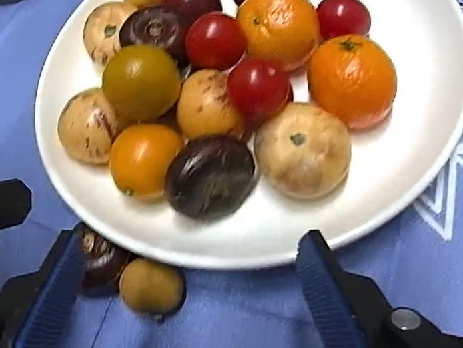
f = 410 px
Suppose the wrist-camera picture is spun 180 degrees. Of the dark purple fruit at (212, 174) or the red tomato at (215, 44), which ends up closer to the image's top?
=> The dark purple fruit.
Which of the dark purple fruit at (212, 174) or the small round yellow-brown fruit at (153, 288) has the larger y coordinate if y increases upward in the image?
=> The dark purple fruit.
Is a rightward sweep from the image centre the one that risks meeting the small round yellow-brown fruit at (153, 288)?
=> No.
